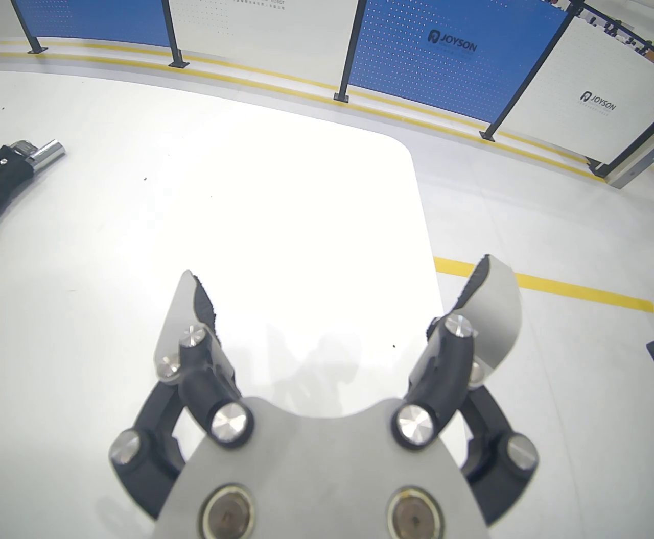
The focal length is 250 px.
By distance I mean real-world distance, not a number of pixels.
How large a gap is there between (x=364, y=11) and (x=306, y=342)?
8.103ft

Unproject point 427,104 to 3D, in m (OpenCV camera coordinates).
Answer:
(0.937, -1.399, 2.179)

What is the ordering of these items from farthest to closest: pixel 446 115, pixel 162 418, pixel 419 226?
1. pixel 446 115
2. pixel 419 226
3. pixel 162 418

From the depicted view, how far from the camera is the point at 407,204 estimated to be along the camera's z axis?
33.5 cm

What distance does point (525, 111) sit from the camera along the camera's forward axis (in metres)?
2.03

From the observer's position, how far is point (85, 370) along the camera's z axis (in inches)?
6.53

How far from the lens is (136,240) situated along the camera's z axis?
0.763ft

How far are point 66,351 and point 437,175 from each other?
197.8cm

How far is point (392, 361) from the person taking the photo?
0.21 metres

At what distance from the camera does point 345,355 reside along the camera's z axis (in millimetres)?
207

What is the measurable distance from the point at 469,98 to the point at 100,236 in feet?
8.89

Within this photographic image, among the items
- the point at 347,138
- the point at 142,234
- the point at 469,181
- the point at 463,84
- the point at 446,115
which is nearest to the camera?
the point at 142,234

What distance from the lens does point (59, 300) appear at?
18.8 centimetres

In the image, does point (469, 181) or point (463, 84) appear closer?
point (469, 181)

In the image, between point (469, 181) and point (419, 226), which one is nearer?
point (419, 226)

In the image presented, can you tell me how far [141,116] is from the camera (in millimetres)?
340

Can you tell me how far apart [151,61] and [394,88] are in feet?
7.33

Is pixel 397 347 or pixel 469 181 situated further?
pixel 469 181

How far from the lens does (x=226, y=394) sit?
0.07 m

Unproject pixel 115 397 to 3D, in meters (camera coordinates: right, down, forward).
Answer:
(-0.147, 0.098, 0.161)

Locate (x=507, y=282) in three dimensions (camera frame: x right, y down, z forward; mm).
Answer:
(68, 9, 89)

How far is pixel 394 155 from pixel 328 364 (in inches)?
13.41

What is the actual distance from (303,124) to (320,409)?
1.317 feet
